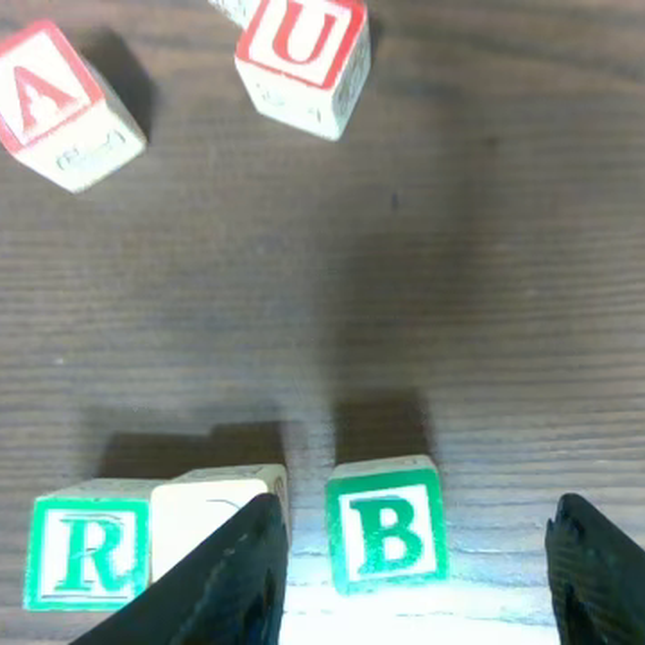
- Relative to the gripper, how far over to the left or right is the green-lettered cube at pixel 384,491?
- left: 6mm
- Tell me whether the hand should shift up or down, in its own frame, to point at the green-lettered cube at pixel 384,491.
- down
